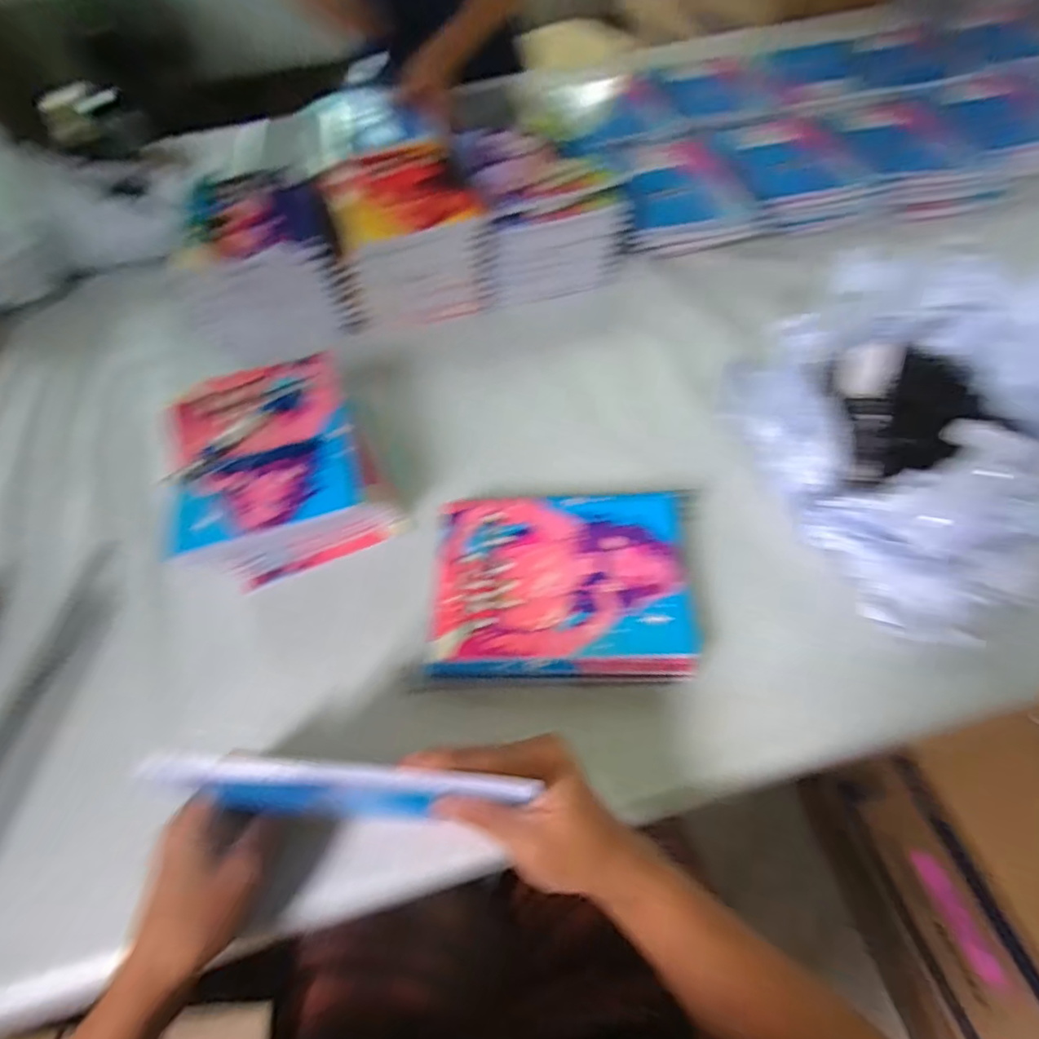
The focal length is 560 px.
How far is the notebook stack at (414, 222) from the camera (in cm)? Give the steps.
Edges: (388, 147), (437, 322)
Actual span ≈ 22.4 cm
Apparent span = √((437 - 388)² + (322 - 147)²) = 182 px
Distance = focal length × actual span / apparent span = 560 × 22.4 / 182 = 68.9 cm
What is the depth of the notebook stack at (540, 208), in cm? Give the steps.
Edges: (515, 129), (515, 307)
Actual span ≈ 22.5 cm
Apparent span = 307 - 129 = 178 px
Distance = focal length × actual span / apparent span = 560 × 22.5 / 178 = 70.8 cm
